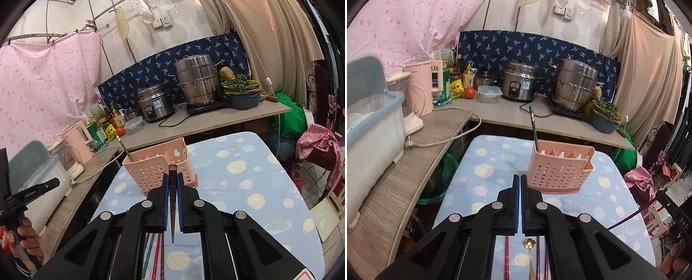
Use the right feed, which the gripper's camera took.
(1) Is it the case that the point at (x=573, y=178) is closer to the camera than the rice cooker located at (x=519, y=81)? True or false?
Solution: true
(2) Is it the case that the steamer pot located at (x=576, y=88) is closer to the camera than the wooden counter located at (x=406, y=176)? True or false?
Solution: false
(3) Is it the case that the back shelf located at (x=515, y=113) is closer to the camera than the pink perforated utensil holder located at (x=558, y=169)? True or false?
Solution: false
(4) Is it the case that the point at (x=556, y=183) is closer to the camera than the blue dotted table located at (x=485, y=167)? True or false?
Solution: true
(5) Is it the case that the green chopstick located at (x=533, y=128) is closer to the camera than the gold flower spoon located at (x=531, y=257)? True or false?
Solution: false
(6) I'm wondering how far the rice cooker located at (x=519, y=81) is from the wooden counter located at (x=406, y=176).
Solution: approx. 777 millimeters
